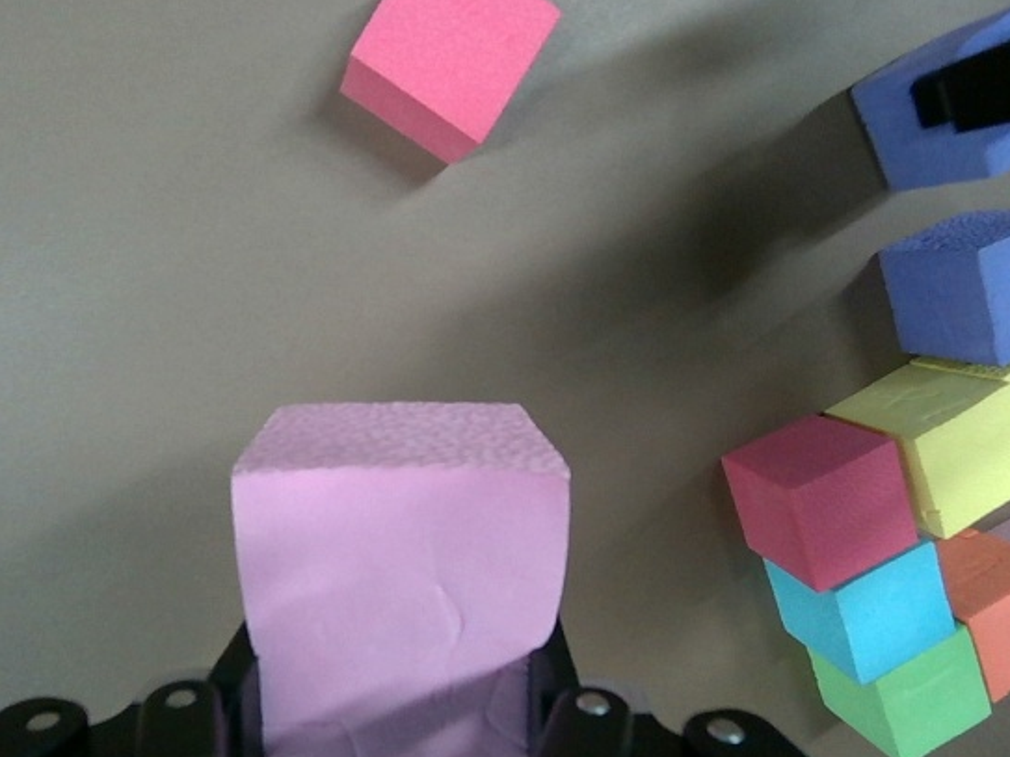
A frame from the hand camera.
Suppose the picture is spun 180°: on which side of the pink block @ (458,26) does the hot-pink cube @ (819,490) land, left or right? left
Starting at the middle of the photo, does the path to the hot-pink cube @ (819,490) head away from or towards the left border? away from
